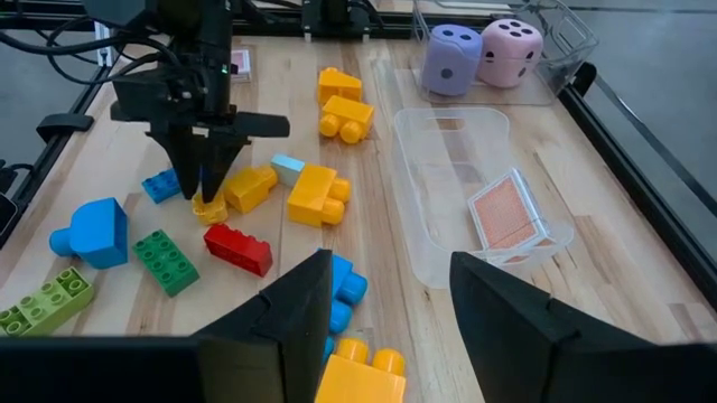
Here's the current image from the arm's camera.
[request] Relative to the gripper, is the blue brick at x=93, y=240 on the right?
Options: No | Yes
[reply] No
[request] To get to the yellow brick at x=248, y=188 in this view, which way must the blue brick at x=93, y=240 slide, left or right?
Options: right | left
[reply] right
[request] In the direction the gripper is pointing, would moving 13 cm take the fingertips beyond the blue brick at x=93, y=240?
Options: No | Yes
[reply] No
